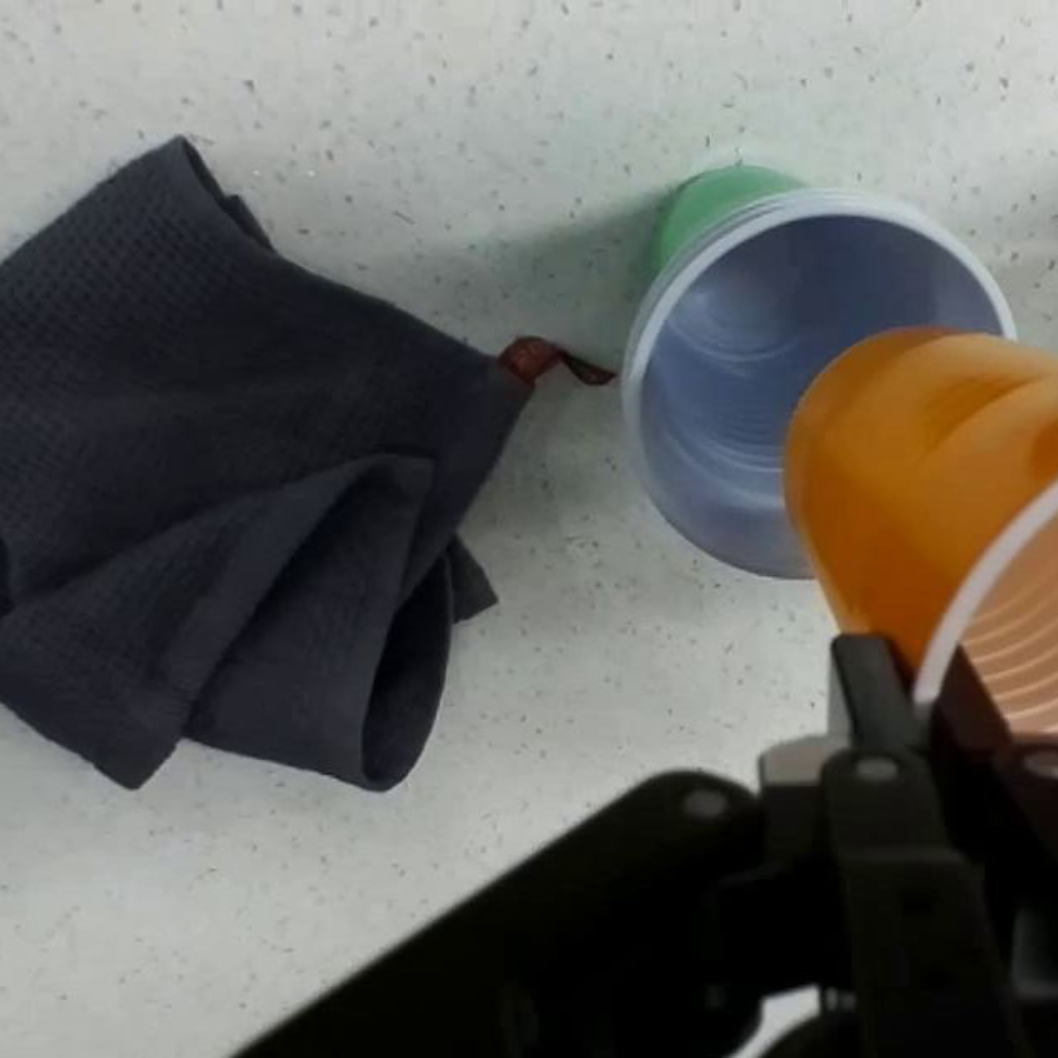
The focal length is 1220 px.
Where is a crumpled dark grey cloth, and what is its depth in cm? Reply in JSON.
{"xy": [182, 467], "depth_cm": 38.1}
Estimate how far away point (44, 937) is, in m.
0.502
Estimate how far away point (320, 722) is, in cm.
38.4
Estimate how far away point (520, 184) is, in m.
0.374
